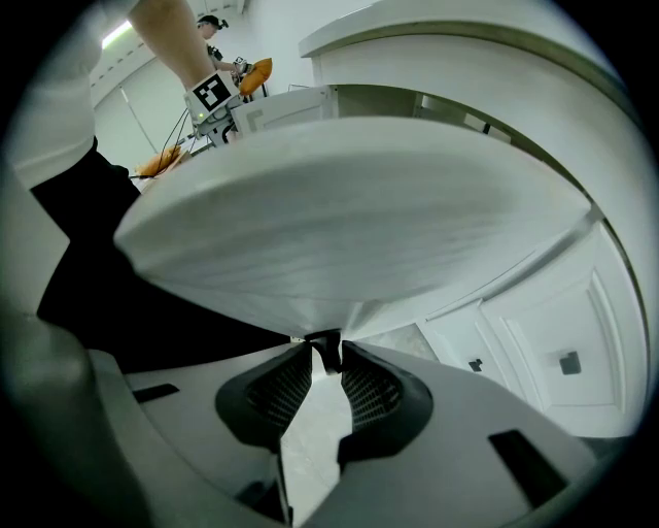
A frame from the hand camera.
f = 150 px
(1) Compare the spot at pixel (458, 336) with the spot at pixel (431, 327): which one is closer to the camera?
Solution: spot at pixel (458, 336)
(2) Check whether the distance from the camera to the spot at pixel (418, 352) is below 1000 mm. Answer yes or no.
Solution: Yes
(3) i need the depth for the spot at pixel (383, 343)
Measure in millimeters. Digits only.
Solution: 571
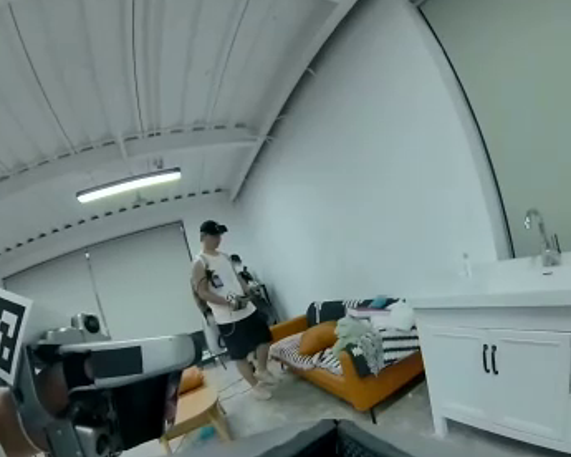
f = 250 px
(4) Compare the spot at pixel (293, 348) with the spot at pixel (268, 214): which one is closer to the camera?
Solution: spot at pixel (293, 348)
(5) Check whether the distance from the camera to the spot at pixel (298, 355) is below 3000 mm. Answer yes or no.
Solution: Yes
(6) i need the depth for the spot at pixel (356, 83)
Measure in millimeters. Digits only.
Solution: 1755
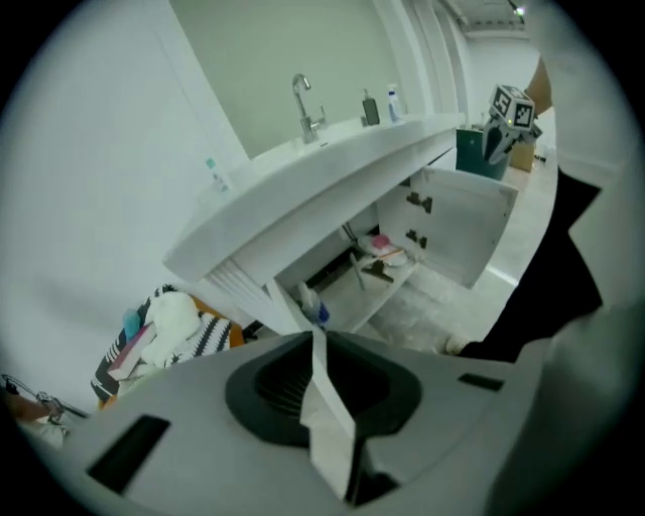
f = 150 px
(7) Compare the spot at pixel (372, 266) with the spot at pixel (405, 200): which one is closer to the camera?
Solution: spot at pixel (405, 200)
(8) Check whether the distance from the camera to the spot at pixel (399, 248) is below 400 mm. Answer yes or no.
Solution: No
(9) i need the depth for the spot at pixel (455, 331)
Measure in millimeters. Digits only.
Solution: 560
